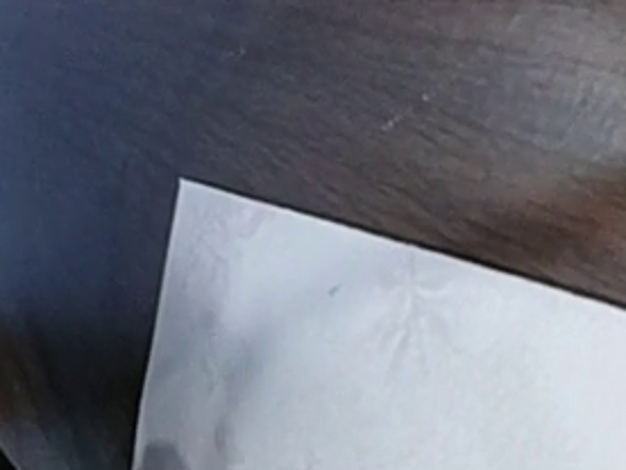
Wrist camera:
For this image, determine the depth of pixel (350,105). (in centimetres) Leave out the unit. 11.6
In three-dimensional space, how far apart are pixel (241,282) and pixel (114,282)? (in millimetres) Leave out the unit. 51
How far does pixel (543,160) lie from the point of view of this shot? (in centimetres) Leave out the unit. 8.8
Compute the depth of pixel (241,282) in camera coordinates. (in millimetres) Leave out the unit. 131
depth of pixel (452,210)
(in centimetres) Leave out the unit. 9.8
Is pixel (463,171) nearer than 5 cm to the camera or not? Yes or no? No.
